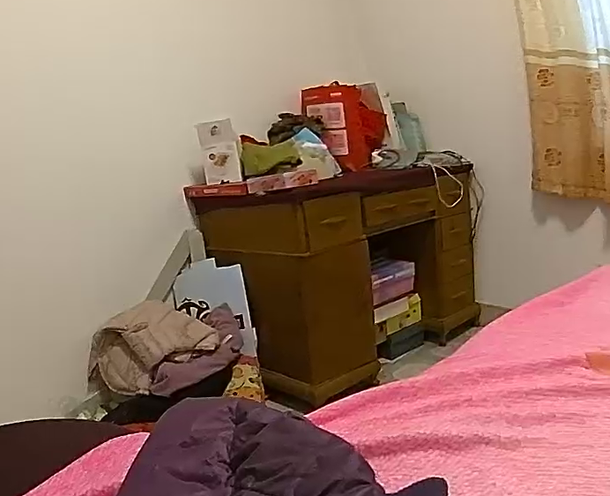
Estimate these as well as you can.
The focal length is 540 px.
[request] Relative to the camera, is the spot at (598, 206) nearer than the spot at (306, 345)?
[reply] No.
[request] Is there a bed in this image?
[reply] Yes.
